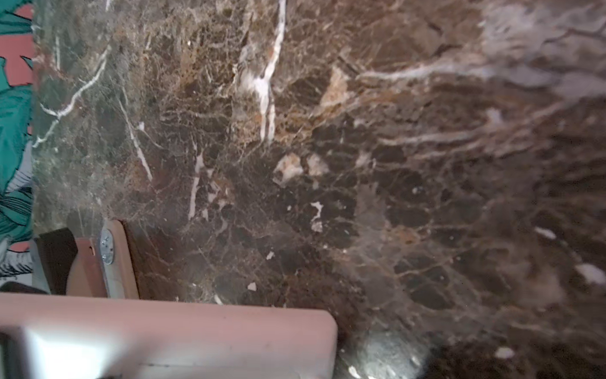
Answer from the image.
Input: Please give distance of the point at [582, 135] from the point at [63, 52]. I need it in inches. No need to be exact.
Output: about 17 inches
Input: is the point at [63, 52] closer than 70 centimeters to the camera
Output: yes
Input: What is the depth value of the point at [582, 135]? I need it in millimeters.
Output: about 89 millimeters
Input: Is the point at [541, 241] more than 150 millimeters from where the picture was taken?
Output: no
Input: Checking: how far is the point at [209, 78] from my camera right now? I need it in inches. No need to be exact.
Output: about 7 inches
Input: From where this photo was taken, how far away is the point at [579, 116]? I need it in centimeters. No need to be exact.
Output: about 9 centimeters
